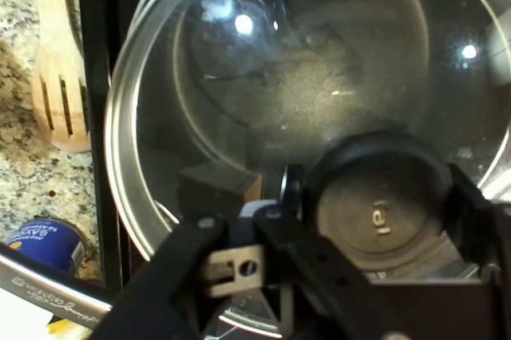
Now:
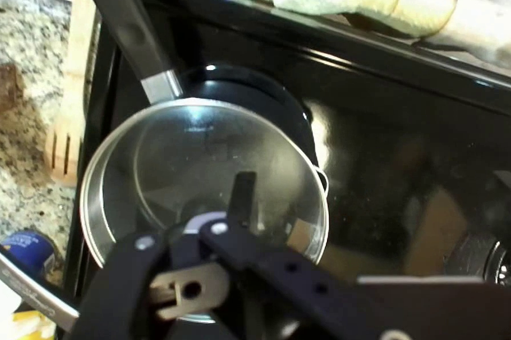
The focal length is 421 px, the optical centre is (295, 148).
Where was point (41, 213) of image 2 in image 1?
[51, 194]
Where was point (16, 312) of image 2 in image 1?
[50, 323]
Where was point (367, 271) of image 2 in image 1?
hidden
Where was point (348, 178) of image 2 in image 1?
hidden
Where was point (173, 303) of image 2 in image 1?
on the gripper
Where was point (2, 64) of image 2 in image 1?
out of view
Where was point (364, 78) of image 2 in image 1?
out of view
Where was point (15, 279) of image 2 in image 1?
[34, 287]
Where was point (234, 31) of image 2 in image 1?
out of view
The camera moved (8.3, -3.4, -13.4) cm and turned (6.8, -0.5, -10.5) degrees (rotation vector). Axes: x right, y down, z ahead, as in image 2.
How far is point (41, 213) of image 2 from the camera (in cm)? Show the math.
Match in image 1: (51, 194)
Lens distortion: small
Corrected for the turn = (51, 194) rotated by (-6.8, 0.5, 10.5) degrees = (44, 199)
Disparity in y = 199 - 213 = -14 px
Pixels from centre = 199 - 148 = 51 px
Depth = (focal length × move down - pixels from centre × move ahead) / disparity = (421 × (-3.4) - 51 × (-13.4)) / (-14) = (-1431.4 - (-683.4)) / (-14) = -748 / (-14) = 53.4 cm
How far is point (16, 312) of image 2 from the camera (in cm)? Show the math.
Match in image 1: (50, 323)
Lens distortion: small
Corrected for the turn = (50, 323) rotated by (-6.8, 0.5, 10.5) degrees = (9, 333)
Disparity in y = 333 - 312 = 21 px
Pixels from centre = 333 - 148 = 185 px
Depth = (focal length × move down - pixels from centre × move ahead) / disparity = (421 × (-3.4) - 185 × (-13.4)) / 21 = (-1431.4 - (-2479)) / 21 = 1047.6 / 21 = 49.9 cm
